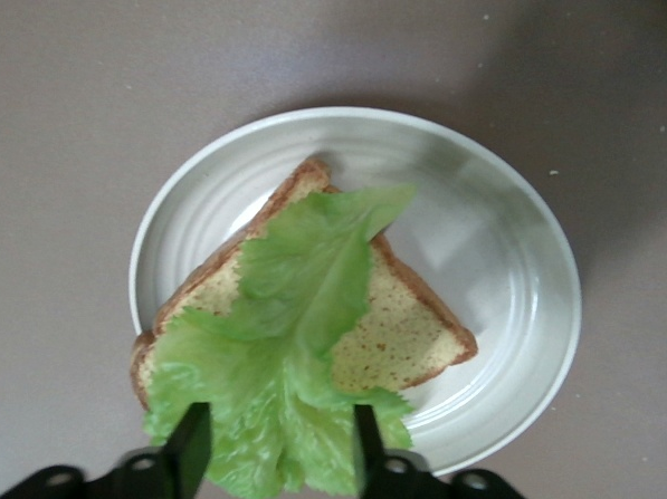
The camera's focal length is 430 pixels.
The distance from the fingertips to the ruffled green lettuce leaf is 1.1 inches.
